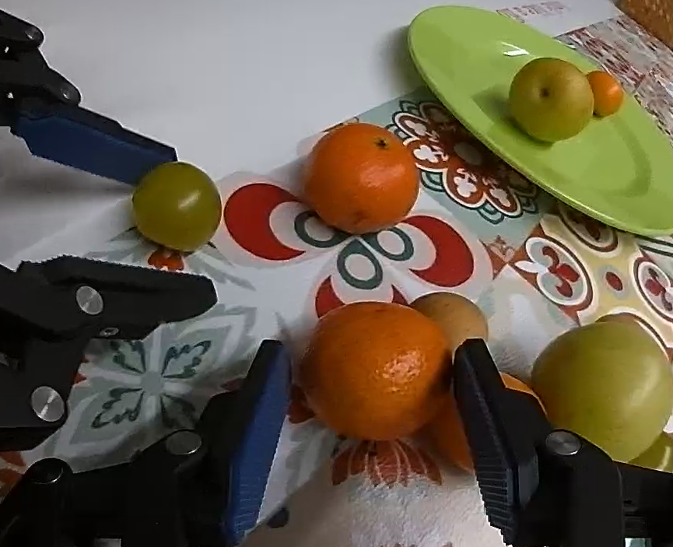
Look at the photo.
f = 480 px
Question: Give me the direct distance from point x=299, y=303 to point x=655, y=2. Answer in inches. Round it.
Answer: 35 inches.

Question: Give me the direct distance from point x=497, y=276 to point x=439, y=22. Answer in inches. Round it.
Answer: 7 inches.

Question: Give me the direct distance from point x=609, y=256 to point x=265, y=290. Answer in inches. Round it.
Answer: 7 inches.

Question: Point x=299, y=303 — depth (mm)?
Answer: 158 millimeters.

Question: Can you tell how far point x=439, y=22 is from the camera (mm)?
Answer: 281 millimeters.

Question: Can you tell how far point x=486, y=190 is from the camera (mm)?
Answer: 219 millimeters.

